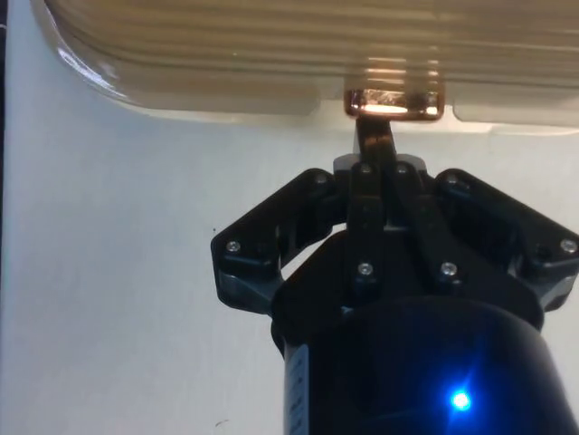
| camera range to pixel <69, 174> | 47.2 cm |
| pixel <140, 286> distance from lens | 51.2 cm |
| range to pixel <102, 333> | 52.9 cm |
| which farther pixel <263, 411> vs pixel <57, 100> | pixel <263, 411> |
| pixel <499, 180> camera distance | 48.4 cm |
